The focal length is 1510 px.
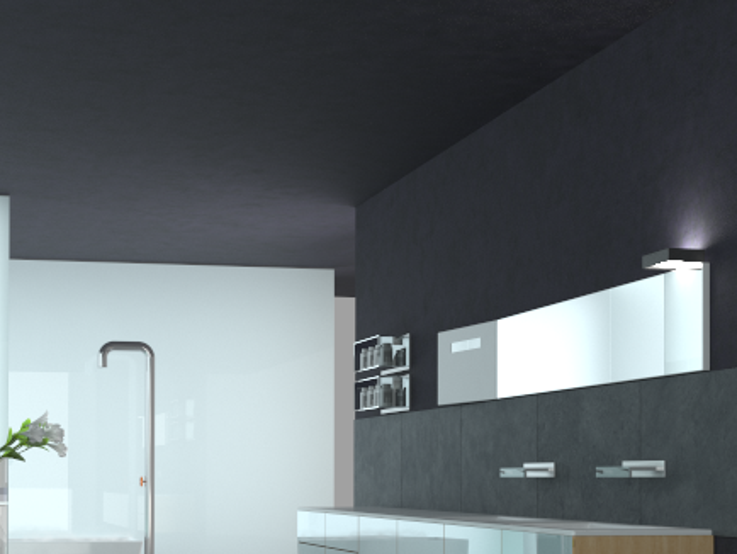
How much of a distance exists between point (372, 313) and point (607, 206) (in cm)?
468

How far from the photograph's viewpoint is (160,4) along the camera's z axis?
26.2ft

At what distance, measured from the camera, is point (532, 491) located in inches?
377

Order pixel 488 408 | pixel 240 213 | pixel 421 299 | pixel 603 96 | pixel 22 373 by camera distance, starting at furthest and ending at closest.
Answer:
pixel 22 373, pixel 240 213, pixel 421 299, pixel 488 408, pixel 603 96

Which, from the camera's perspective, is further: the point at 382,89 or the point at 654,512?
the point at 382,89

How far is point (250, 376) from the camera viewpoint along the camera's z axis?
17.3 metres

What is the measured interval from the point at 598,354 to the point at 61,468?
9.34 m

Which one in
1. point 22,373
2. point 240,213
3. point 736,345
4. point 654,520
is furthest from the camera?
point 22,373

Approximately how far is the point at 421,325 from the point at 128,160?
2.62m

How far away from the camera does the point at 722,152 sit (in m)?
7.60

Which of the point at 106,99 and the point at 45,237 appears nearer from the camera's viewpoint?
the point at 106,99

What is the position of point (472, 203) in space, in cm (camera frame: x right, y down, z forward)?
(73, -51, 1094)

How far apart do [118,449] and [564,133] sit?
29.0ft

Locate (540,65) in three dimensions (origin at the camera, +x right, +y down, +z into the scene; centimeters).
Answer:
(101, -124, 929)

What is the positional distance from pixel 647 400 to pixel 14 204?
286 inches

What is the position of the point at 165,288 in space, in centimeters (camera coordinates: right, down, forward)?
(-232, 12, 1720)

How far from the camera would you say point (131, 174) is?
40.2 ft

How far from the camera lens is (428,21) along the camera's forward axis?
8.37m

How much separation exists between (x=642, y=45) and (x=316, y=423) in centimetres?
968

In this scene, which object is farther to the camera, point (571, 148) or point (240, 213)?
point (240, 213)

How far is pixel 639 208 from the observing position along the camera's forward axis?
8.42 m

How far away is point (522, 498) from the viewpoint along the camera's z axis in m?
9.74

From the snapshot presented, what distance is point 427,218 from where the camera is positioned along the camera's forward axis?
11913mm
